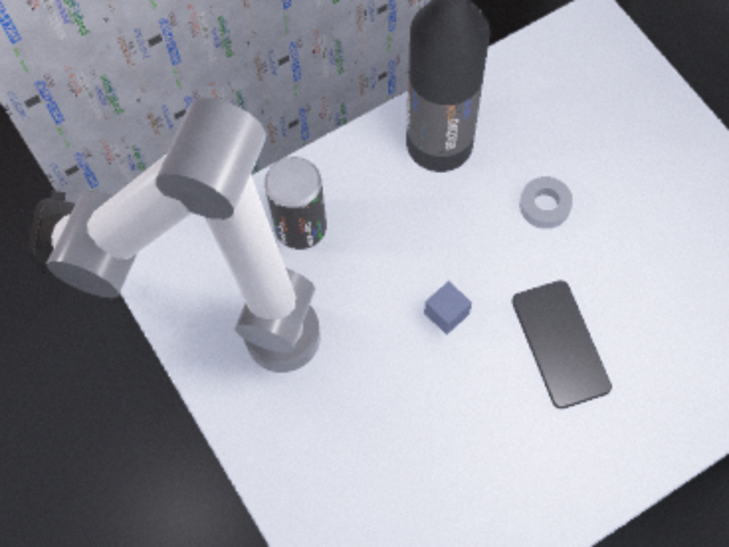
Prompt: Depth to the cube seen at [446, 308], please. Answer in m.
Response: approximately 1.21 meters

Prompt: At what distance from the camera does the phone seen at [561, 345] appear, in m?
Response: approximately 1.22 meters

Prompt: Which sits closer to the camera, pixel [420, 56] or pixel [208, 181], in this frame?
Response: pixel [208, 181]

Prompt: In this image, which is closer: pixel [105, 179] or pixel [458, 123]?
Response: pixel [458, 123]

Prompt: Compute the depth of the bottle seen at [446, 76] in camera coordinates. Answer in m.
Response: approximately 1.14 meters

